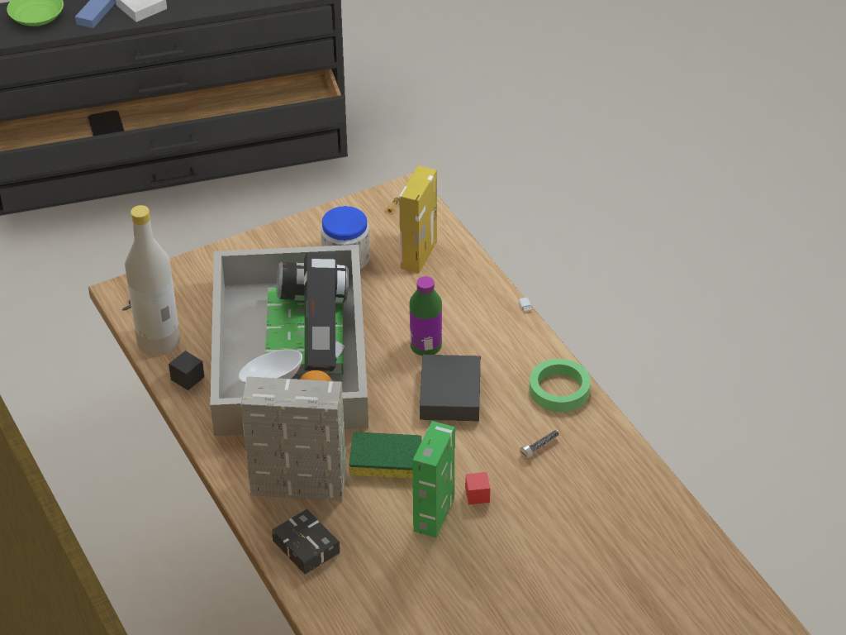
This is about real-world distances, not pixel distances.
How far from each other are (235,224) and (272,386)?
1603mm

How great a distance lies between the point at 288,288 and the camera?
10.906 ft

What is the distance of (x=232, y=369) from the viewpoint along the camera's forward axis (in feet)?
10.837

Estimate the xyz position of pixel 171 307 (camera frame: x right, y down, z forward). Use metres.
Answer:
(-0.434, -0.018, 3.279)

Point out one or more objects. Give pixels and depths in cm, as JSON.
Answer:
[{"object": "bottle", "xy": [425, 318], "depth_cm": 326.5}, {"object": "box", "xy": [294, 437], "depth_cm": 299.3}]

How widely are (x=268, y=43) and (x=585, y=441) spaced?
5.334 feet

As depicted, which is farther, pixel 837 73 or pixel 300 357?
pixel 837 73

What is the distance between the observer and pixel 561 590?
2956 mm

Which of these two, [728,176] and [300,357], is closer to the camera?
[300,357]

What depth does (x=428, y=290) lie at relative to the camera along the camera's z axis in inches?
127.46

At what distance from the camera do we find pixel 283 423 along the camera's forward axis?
2972 millimetres

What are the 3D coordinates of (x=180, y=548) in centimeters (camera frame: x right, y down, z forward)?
(-48.7, 46.4, 382.2)

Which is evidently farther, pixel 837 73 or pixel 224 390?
pixel 837 73

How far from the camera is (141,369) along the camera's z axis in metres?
3.309

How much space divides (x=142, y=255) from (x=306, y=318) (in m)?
0.297

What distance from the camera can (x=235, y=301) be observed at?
3.426 metres

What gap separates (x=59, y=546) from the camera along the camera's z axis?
2380 mm
